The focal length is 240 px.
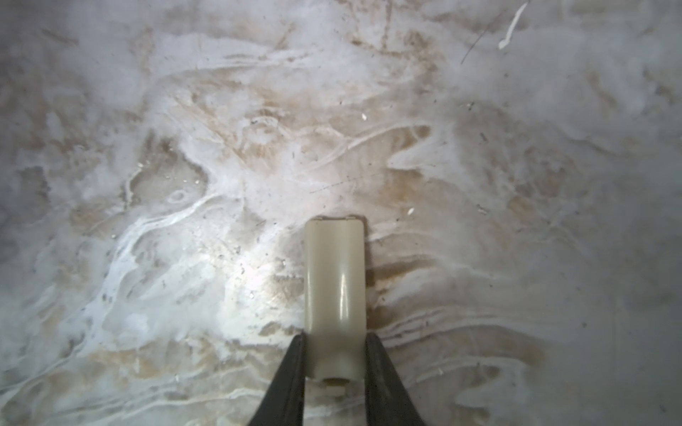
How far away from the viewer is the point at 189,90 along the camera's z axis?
10.2 centimetres

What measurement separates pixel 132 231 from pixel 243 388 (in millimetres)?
80

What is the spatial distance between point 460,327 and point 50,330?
7.10 inches

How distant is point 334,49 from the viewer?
0.097 metres

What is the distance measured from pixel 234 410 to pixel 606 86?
0.631ft

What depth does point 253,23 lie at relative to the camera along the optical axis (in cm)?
9.9

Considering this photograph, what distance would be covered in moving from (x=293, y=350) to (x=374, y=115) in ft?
0.286

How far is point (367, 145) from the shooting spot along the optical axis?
9.7cm

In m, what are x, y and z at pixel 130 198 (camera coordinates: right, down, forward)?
(-0.090, -0.005, 0.105)

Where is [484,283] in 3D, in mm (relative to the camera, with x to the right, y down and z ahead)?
(59, 27, 95)

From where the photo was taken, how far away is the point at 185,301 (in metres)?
0.104

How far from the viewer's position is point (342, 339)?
0.089 m

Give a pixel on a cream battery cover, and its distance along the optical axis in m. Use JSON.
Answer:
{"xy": [334, 281], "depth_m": 0.091}

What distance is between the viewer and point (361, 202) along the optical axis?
9.8 centimetres

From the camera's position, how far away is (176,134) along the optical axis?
10.3 cm
